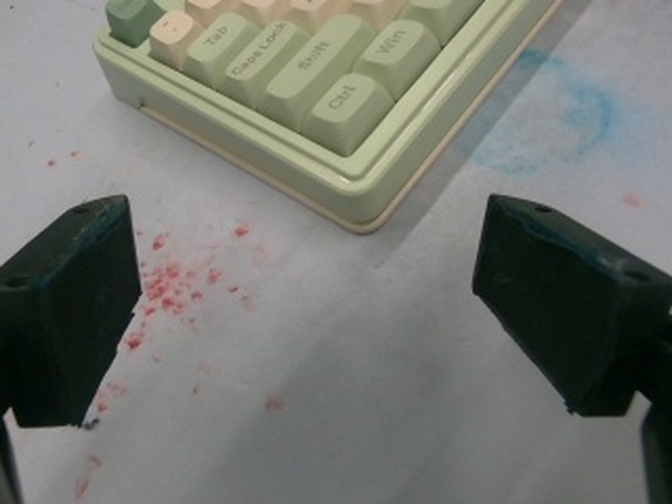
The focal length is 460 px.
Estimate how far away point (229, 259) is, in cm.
15.1
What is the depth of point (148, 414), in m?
0.134
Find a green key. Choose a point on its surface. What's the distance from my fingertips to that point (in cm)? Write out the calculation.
Where the fingertips would meet: at (304, 232), depth ≈ 10.8 cm
Green key: at (349, 110), depth ≈ 12.5 cm
Ahead = object depth - fingertip depth = 12.5 - 10.8 = 1.7 cm
Right of the fingertips ≈ 1.3 cm
Down from the fingertips ≈ -3.4 cm
Total distance = sqrt(ahead^2 + right^2 + down^2) = sqrt(1.7^2 + 1.3^2 + (-3.4)^2) = 4.0 cm
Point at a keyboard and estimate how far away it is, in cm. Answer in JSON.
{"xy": [324, 89], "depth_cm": 13.5}
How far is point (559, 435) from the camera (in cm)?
10.1
